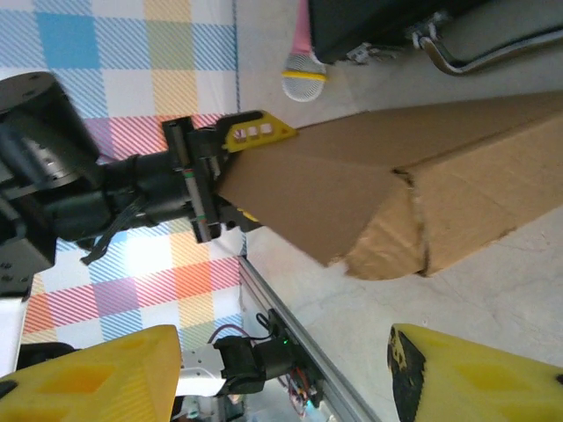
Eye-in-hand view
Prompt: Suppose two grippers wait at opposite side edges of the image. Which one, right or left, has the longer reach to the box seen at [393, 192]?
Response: Left

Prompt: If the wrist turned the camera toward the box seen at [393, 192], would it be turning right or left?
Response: Right

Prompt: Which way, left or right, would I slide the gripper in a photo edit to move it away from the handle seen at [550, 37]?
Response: Left

